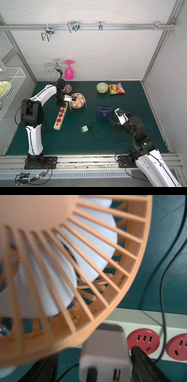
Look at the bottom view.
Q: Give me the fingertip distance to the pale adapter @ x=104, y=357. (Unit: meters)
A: 0.016 metres.
